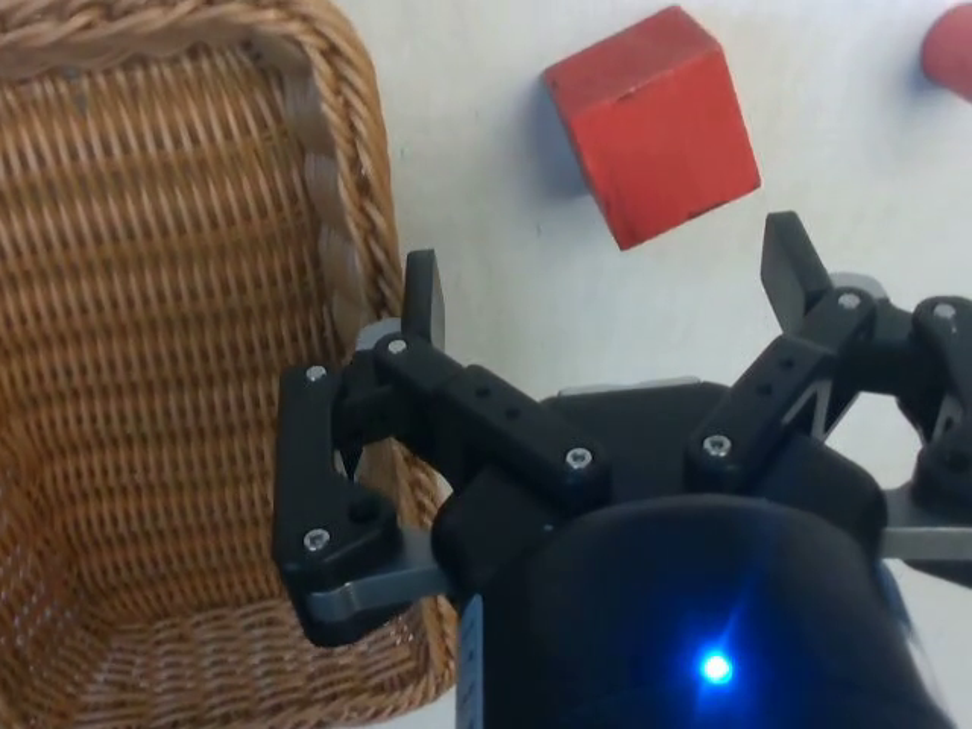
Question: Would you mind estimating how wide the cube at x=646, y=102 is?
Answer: 4.9 cm

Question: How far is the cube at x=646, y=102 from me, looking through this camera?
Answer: 27.4 cm

